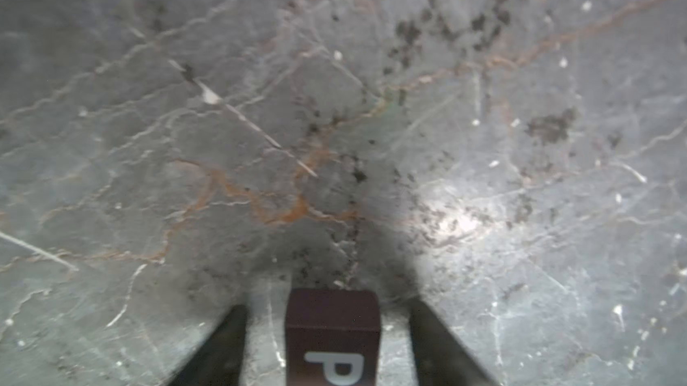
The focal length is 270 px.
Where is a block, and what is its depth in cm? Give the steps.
Pixel: (333, 319)
Endpoints: (285, 344), (379, 347)
Apparent span = √((379 - 285)² + (347 - 344)²) = 94 px
Physical span ≈ 2.8 cm
Distance from the camera = focal length · physical span / apparent span = 270 · 2.8 / 94 = 8.0 cm
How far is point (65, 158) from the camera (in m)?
0.081
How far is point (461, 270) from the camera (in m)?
0.090
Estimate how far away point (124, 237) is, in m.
0.089
